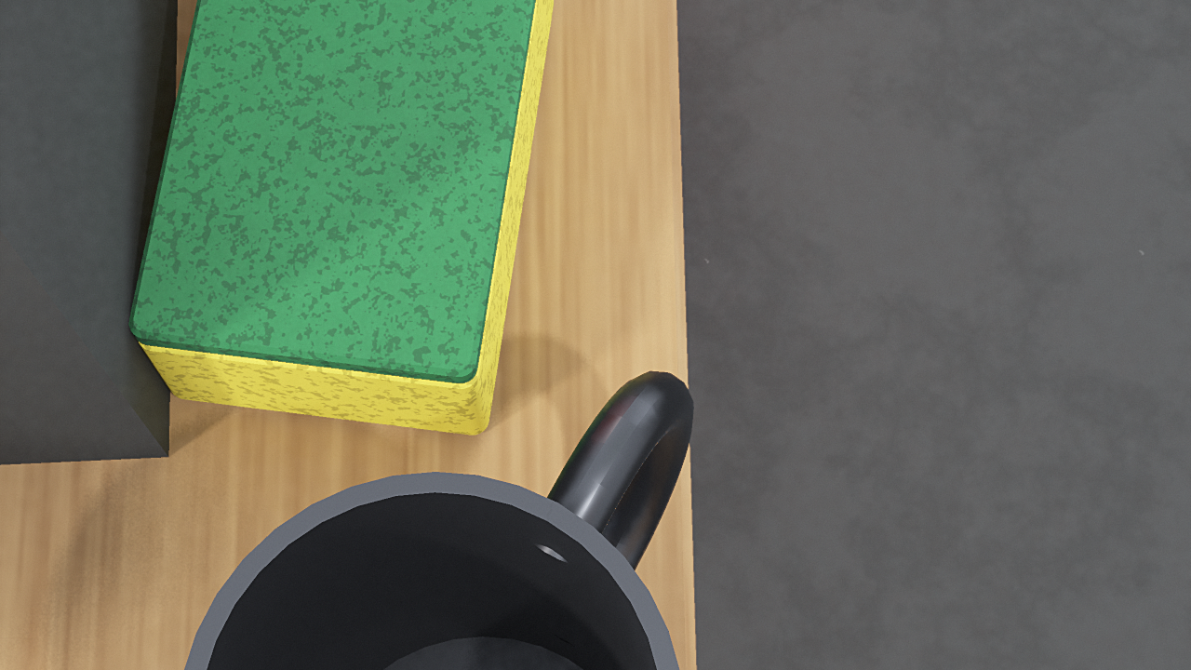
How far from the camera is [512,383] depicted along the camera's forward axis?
427mm

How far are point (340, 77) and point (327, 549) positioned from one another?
11.7cm

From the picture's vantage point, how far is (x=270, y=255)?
39.4 cm

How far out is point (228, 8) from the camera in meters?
0.410

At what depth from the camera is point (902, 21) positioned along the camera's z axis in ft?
4.345

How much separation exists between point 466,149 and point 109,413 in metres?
0.080

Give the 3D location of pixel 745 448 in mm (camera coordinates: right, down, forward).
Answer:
(85, 64, 1240)

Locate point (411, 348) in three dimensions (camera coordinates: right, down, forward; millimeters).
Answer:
(-33, 2, 388)

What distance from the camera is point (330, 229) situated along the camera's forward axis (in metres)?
0.395

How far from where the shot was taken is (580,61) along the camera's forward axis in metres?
0.449

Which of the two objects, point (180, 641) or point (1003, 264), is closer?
point (180, 641)

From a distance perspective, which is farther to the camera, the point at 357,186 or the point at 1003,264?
the point at 1003,264

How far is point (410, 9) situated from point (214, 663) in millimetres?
151

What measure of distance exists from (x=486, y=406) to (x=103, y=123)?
8.9 cm

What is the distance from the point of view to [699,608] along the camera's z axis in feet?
3.972

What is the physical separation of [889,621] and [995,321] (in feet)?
0.614

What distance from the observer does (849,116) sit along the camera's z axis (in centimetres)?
130.5

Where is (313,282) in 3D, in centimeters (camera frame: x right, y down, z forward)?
(-5.1, -0.9, 39.2)

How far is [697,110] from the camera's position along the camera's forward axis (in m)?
1.307

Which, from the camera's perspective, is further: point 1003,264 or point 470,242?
point 1003,264
